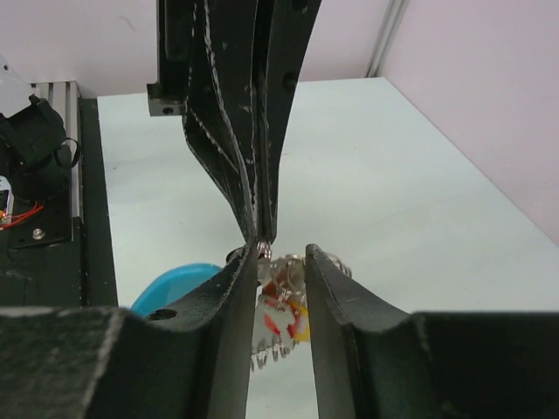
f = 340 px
sensor-to-spot at 270,394 distance:
37.2 centimetres.
distant one of the keys at 293,296, the spot at 389,129:
The spot at 389,129.
the spot at 545,72 or the spot at 279,120 in front:
The spot at 279,120.
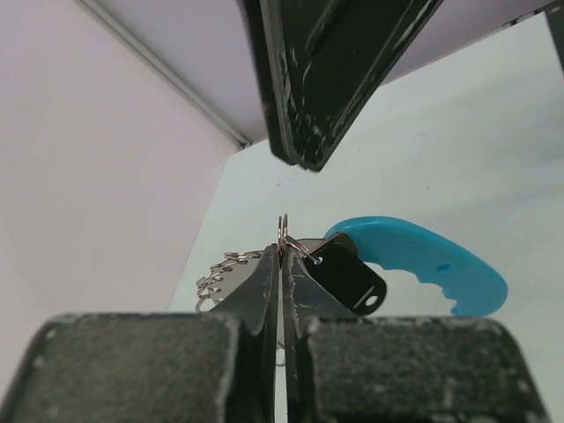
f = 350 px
sensor-to-spot at 85,44 distance:
69.4 centimetres.
distant one of the black tag at 350,279, the spot at 418,222:
The spot at 418,222.
the spot at 314,219 or the bright blue curved strap at 423,263 in front:
The bright blue curved strap at 423,263.
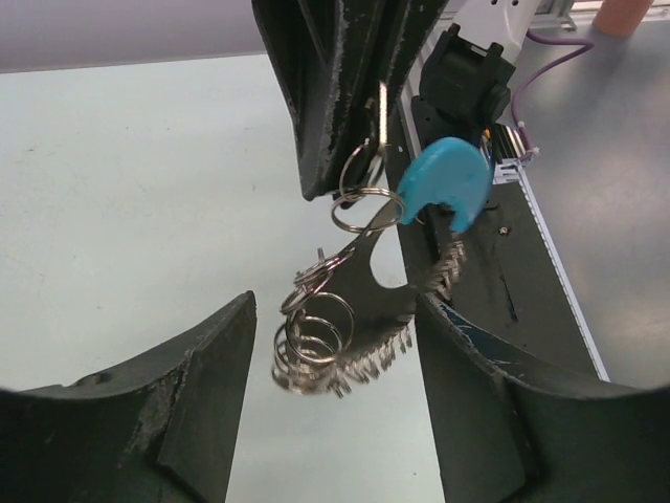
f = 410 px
sensor-to-spot at 617,277 distance:
42.3 centimetres.
distant one of the spot at 451,361, the spot at 146,106:
The spot at 146,106.
the spot at 150,381 or the spot at 407,30 in front:
The spot at 150,381.
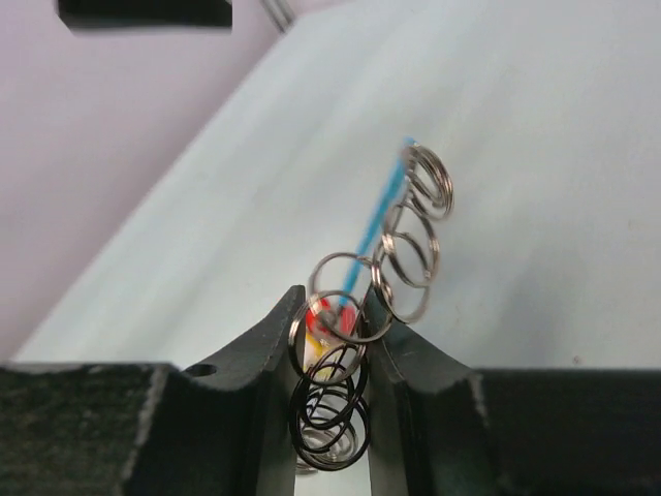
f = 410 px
sensor-to-bright blue strap at 381,212 distance:
32.3 centimetres.
distant one of the spot at 383,340, the spot at 72,252:
The spot at 72,252.
the spot at 493,355 or the spot at 48,277 in front:
The spot at 493,355.
